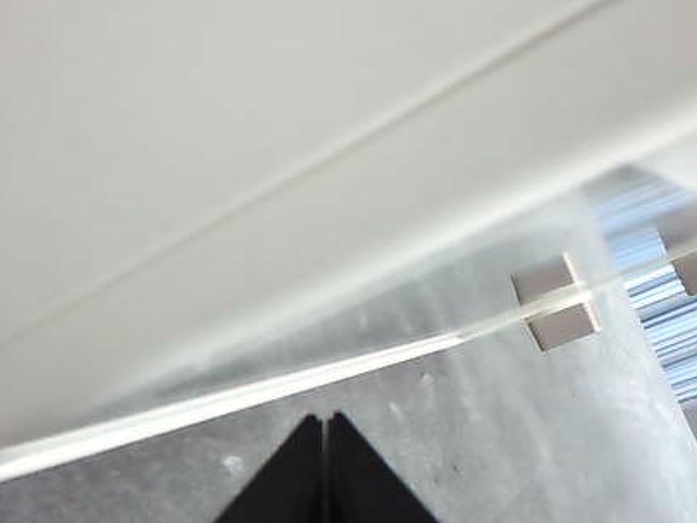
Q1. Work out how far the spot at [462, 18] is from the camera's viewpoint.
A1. Roughly 8.2 cm.

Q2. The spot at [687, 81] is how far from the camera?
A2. I'd estimate 7.5 cm.

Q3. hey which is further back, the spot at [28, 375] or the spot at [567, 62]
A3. The spot at [28, 375] is deeper.

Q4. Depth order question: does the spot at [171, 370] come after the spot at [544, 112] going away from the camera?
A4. Yes.

